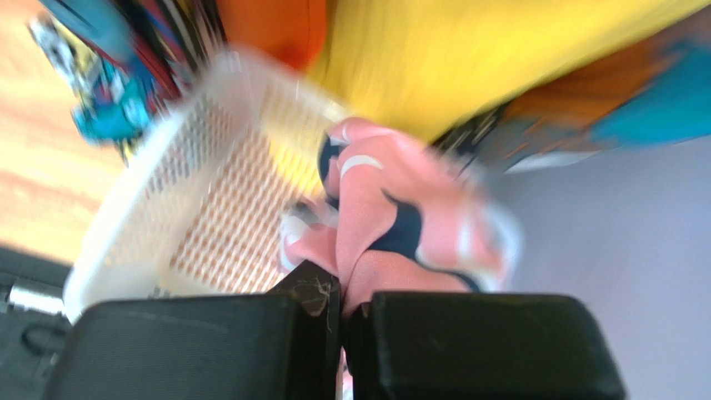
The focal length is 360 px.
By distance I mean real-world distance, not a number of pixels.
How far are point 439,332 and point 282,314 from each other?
1.5 cm

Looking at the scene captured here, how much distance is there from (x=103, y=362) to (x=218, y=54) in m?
0.302

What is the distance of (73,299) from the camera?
27.6cm

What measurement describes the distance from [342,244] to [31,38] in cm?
43.0

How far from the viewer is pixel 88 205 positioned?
369 mm

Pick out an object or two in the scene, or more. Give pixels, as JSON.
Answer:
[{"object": "shorts", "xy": [392, 225]}]

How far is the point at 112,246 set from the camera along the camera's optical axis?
28.6 centimetres

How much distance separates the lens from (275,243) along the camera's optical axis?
41.3cm

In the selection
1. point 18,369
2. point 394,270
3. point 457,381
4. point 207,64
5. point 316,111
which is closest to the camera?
point 457,381

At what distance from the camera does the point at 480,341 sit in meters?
0.032

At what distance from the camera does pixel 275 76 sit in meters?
0.306

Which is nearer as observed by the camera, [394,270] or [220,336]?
[220,336]

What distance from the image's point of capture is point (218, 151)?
1.255 feet

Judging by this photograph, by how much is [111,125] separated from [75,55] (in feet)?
0.271

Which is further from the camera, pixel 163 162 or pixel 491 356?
pixel 163 162

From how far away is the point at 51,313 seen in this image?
36.3 centimetres

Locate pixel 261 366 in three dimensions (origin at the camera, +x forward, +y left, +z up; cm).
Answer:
(3.1, 0.8, -1.5)

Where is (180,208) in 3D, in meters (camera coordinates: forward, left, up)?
(0.366, 0.175, -0.010)
